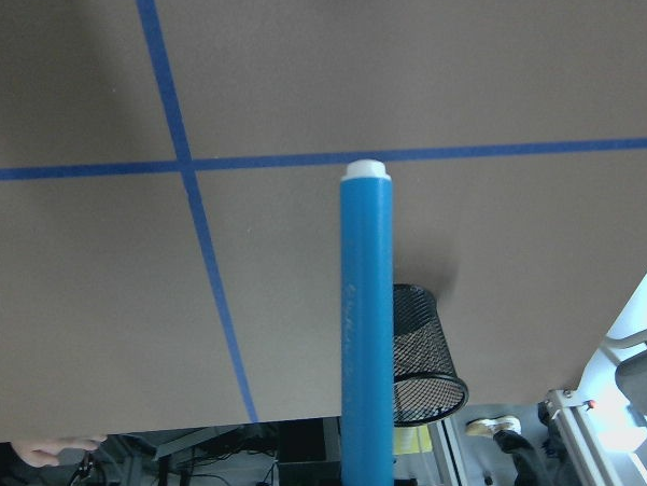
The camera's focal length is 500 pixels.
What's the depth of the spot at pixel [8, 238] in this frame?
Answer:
38.0 cm
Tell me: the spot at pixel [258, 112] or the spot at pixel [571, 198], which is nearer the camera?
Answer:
the spot at pixel [258, 112]
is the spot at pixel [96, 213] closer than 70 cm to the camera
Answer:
yes
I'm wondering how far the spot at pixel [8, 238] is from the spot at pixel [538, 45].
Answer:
40.0 cm
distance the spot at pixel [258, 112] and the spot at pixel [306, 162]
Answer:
5.1 cm
